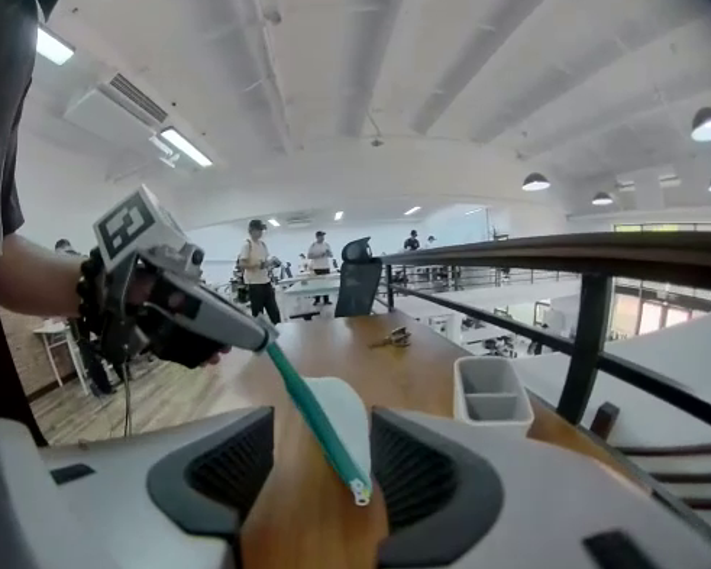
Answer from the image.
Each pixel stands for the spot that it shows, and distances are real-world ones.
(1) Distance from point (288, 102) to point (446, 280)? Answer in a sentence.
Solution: The straight-line distance between point (446, 280) and point (288, 102) is 4.72 m.
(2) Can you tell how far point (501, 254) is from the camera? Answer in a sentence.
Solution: Point (501, 254) is at a depth of 0.54 m.
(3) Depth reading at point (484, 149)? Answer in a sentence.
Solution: From where the picture was taken, point (484, 149) is about 4.19 m away.
